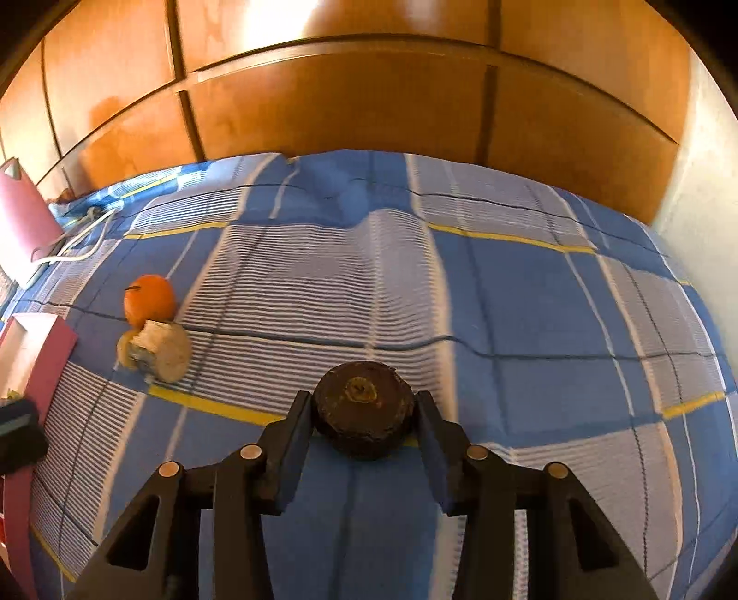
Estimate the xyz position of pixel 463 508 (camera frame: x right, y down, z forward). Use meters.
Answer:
(0.027, 0.051, 0.062)

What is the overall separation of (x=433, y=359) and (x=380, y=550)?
8.7 centimetres

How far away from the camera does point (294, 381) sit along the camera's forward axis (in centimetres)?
13.7

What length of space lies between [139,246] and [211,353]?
0.19 meters

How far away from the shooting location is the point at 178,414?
12.4cm

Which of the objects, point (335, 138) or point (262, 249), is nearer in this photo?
point (262, 249)

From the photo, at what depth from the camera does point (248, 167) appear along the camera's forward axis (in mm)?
264

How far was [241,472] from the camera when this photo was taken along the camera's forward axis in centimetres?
6.5

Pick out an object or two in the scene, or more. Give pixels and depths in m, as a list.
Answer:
- blue checked bedsheet (508, 299): 0.165 m
- dark brown round fruit (364, 415): 0.101 m

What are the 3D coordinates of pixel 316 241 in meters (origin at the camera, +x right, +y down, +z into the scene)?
(-0.034, -0.060, 0.203)

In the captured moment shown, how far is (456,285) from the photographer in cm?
17.2

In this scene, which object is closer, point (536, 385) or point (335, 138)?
point (536, 385)

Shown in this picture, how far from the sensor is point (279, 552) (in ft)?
0.28

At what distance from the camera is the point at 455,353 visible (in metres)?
0.12

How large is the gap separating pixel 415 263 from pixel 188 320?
0.497 feet

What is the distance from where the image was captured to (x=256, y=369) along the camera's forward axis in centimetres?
14.1

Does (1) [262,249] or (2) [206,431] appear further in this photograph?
(1) [262,249]

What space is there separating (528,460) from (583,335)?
96mm
